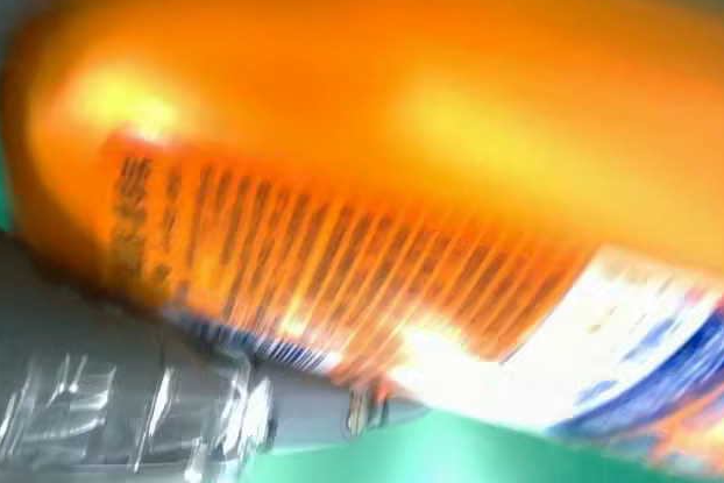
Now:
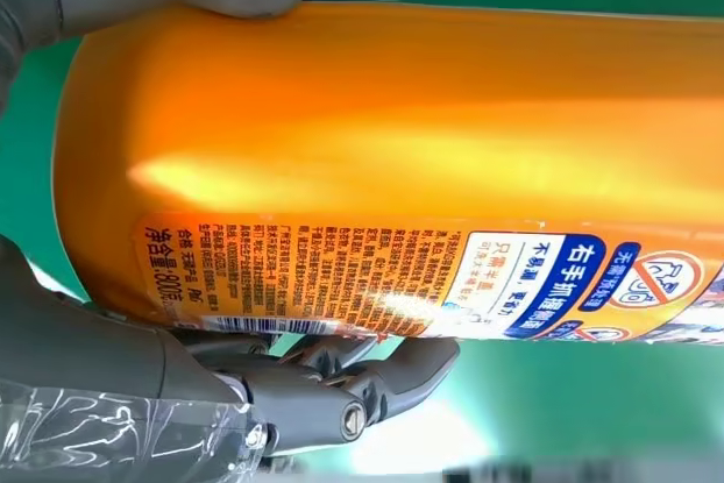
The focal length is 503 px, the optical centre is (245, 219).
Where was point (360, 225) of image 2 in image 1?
moved
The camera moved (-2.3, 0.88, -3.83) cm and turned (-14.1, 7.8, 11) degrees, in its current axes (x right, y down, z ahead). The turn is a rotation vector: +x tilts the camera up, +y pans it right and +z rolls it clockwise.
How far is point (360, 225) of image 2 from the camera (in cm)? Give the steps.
In image 1: it moved, so can't triangulate
Estimated depth: about 8.9 cm
